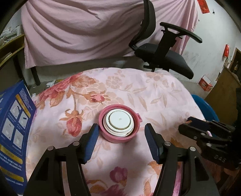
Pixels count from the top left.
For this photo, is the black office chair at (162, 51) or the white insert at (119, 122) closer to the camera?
The white insert
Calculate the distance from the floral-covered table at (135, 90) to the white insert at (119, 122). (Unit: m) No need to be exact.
0.09 m
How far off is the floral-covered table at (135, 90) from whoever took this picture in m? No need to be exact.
0.18 m
